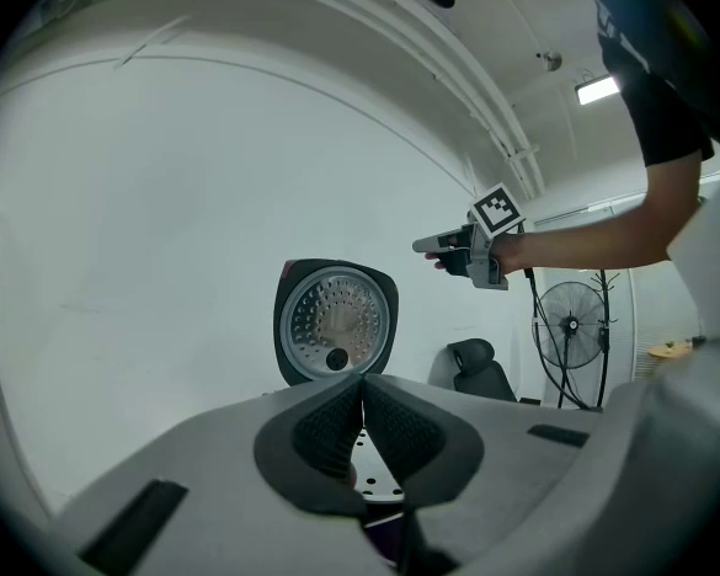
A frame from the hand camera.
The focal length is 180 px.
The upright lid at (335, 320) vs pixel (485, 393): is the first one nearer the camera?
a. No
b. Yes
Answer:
b
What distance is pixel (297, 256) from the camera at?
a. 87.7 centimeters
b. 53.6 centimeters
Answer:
b
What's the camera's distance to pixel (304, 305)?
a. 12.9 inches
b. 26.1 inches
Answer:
a
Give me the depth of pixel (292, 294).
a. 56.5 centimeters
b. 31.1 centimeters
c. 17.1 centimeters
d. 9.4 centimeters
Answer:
b
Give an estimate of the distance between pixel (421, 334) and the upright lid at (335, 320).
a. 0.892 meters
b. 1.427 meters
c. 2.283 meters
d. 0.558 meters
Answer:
d
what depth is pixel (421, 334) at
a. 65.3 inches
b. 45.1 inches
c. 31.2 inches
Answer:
c
